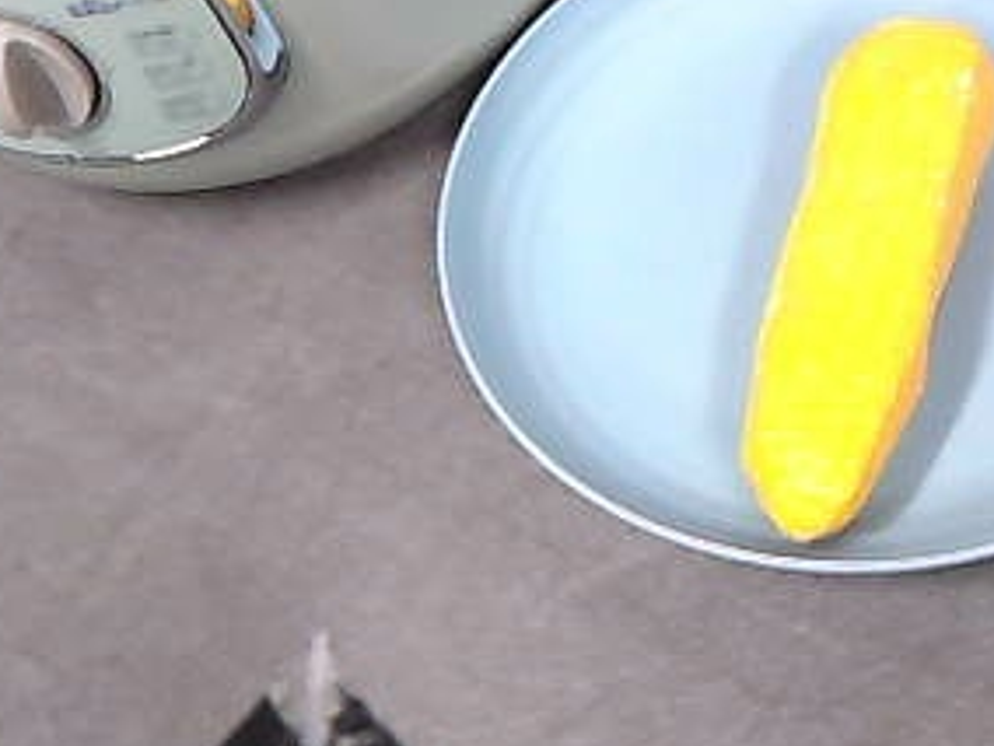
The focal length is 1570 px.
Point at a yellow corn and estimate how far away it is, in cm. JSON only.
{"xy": [918, 96], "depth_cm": 36.9}
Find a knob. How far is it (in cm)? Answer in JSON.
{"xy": [22, 71], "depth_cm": 38.3}
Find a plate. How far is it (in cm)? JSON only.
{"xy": [628, 152], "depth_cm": 42.9}
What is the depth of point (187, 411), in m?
0.442
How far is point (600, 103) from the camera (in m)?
0.435
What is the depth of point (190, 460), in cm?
43.5
